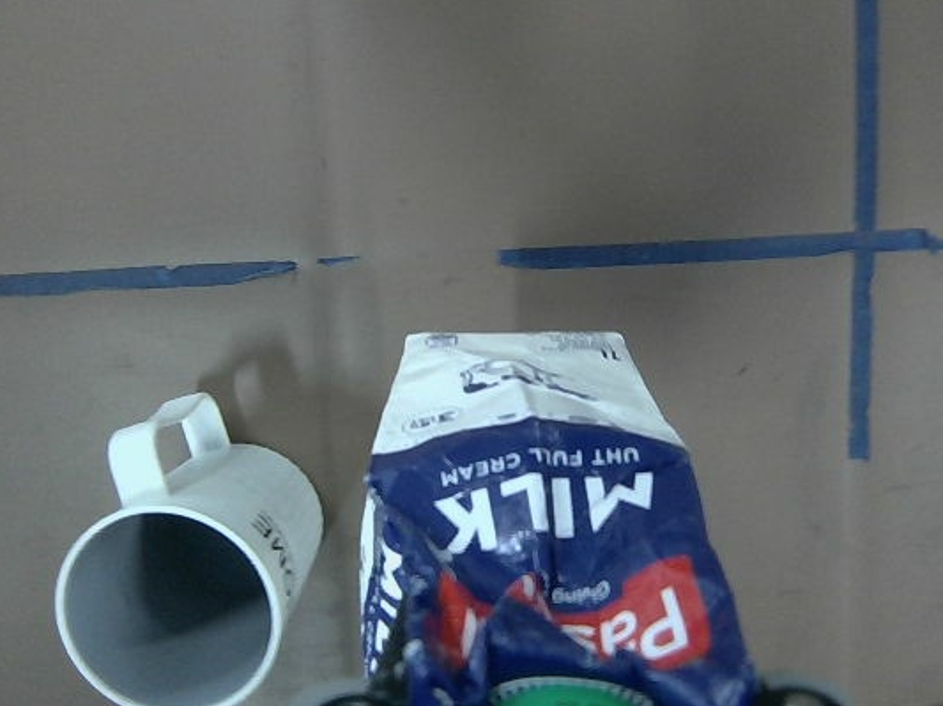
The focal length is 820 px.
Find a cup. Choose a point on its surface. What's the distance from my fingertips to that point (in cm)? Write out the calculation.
Where the fingertips would meet: at (551, 640), depth: about 16.0 cm
Cup: at (177, 590), depth: about 36.7 cm
Ahead = object depth - fingertip depth = 36.7 - 16.0 = 20.7 cm
Right of the fingertips: about -15.1 cm
Down from the fingertips: about 5.2 cm
Total distance = sqrt(ahead^2 + right^2 + down^2) = sqrt(20.7^2 + (-15.1)^2 + 5.2^2) = 26.1 cm
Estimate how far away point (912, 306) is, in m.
0.373
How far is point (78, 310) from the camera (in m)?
0.370
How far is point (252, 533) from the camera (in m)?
0.296
